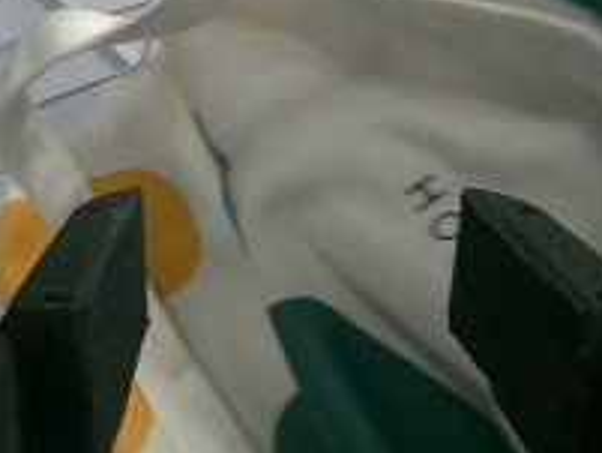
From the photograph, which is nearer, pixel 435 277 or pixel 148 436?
pixel 435 277

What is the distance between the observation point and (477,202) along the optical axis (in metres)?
0.095

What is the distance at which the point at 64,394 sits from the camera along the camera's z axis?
7.1 centimetres

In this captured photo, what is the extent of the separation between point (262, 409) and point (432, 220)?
4.02 inches

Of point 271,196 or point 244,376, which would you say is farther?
point 244,376

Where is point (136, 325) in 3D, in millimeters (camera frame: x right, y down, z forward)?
(-24, 14, 93)

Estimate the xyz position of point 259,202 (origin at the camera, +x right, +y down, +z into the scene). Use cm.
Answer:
(-1.3, -0.7, 19.8)

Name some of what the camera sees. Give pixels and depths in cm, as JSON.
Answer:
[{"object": "fabric", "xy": [393, 286], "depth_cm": 18.2}]

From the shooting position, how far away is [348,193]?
0.611 ft

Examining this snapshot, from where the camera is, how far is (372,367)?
19.1 cm

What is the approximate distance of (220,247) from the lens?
274 mm

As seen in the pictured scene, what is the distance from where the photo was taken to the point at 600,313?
71 millimetres

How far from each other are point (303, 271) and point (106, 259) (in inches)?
4.69

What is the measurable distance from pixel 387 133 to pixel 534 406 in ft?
0.357

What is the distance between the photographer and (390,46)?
170 millimetres

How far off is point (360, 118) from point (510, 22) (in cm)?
5.2

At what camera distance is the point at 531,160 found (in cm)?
15.8
